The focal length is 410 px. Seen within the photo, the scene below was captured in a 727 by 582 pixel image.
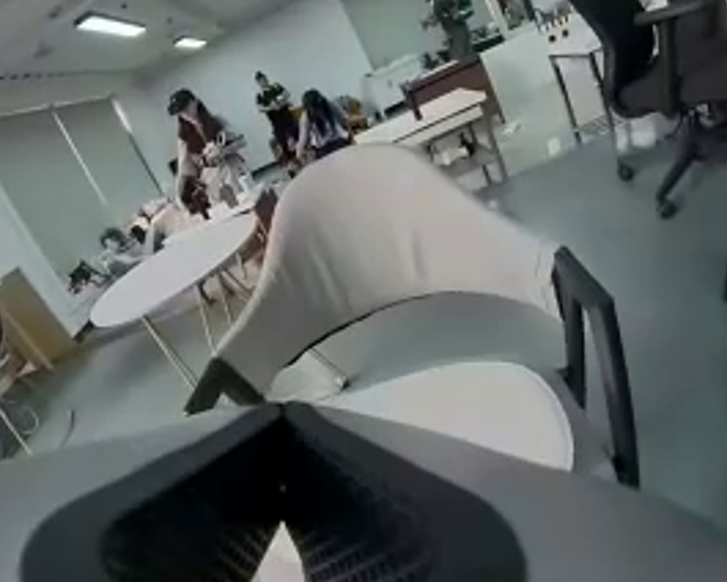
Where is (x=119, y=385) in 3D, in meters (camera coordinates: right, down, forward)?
(-1.322, 0.577, 2.080)

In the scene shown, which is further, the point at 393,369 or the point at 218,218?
the point at 218,218

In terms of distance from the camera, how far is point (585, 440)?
465 millimetres

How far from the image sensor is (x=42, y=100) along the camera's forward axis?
145.19 inches

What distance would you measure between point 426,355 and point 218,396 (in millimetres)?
906

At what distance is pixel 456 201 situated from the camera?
565 mm

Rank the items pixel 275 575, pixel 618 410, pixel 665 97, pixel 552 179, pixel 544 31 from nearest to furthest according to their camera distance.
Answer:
1. pixel 618 410
2. pixel 275 575
3. pixel 665 97
4. pixel 552 179
5. pixel 544 31

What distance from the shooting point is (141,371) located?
212.6 cm

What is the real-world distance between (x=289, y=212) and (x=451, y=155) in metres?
1.85

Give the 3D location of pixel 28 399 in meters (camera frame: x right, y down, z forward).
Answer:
(-2.200, 0.848, 2.293)

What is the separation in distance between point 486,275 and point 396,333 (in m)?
0.96

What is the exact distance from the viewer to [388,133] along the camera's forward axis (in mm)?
2101

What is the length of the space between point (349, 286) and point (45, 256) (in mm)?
4234

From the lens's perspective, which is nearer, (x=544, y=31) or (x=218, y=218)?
(x=218, y=218)

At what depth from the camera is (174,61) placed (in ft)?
15.89

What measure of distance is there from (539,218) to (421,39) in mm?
4598

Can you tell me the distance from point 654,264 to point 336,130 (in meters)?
3.14

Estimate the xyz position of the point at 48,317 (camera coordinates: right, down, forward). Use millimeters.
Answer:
(-2788, 356, 3121)

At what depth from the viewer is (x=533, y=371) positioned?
57.7 cm

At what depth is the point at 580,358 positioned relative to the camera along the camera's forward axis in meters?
0.54

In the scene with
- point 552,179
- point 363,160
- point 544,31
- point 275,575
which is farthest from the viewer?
point 544,31

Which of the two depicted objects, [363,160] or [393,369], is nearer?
[363,160]

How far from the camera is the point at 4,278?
2.68 meters
